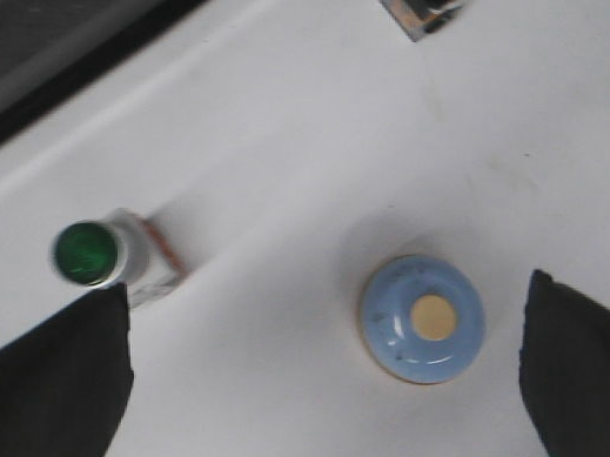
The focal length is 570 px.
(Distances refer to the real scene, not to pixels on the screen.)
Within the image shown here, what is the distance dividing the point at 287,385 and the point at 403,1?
20.1 centimetres

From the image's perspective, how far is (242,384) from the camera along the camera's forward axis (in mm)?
285

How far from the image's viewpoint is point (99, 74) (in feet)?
1.025

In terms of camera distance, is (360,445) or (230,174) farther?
(230,174)

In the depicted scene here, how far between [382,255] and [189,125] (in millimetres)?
122

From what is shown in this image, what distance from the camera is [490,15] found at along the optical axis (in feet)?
1.024

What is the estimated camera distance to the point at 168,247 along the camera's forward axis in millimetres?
295

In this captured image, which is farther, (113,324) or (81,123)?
(81,123)

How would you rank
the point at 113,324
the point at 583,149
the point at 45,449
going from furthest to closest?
the point at 583,149 > the point at 113,324 > the point at 45,449

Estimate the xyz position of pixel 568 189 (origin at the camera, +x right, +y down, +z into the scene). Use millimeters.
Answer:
(137, -20, 297)

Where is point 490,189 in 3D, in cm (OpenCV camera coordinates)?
(9.7, -2.0, 29.8)

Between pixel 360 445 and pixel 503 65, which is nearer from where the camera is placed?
pixel 360 445

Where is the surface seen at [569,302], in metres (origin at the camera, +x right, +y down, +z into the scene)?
(0.042, 0.012, 0.092)

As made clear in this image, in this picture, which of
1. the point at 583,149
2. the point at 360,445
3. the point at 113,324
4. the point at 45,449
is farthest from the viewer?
the point at 583,149

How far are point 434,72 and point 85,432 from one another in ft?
0.879

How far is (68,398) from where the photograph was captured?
84mm

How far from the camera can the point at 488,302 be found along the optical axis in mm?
289

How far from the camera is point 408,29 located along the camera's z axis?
307mm

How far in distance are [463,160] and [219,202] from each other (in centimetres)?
13.0

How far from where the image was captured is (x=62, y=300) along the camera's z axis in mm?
292

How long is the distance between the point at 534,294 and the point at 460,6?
0.832 ft

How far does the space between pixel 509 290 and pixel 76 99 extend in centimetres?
24.6

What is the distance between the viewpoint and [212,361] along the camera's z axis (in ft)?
0.941
